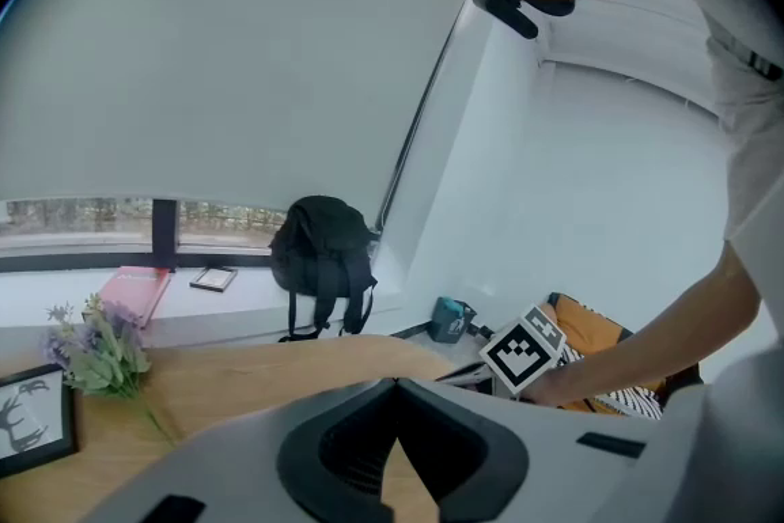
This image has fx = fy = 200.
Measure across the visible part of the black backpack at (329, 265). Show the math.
Physical span ≈ 35.0 cm
Endpoints: (273, 271), (369, 261)
Apparent span = √((369 - 273)² + (271 - 261)²) = 97 px
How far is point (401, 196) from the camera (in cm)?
97.4
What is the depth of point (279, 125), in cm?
49.8
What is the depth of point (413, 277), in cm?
102.9
